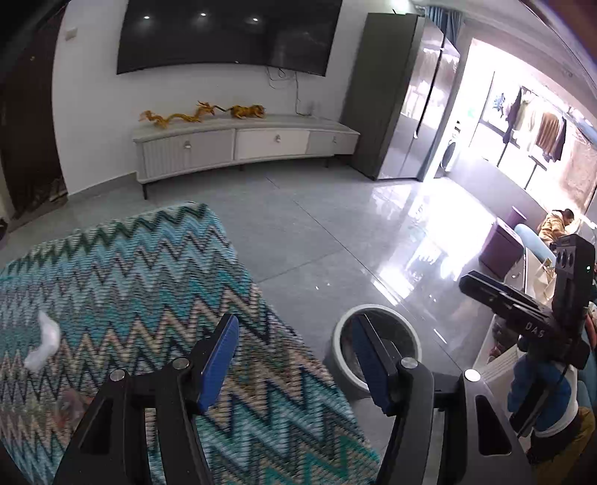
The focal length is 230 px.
1. Work out how far the point at (443, 278) is from the point at (420, 293). Measure in centimeters.
27.4 cm
2. Which is more close to camera, the point at (465, 369) or the point at (421, 196)?
the point at (465, 369)
3. Give me the depth of the point at (214, 119). Measure in centimeters.
122.4 cm
4. Which lies at the greater depth: the point at (443, 278) or the point at (211, 257)?
the point at (443, 278)
5. What depth does the camera see the point at (420, 293) at? Measure in centimeters.
103.2 cm
6. Give the depth of the point at (152, 216) relative to the camera. Measure in centimeters.
36.3 cm
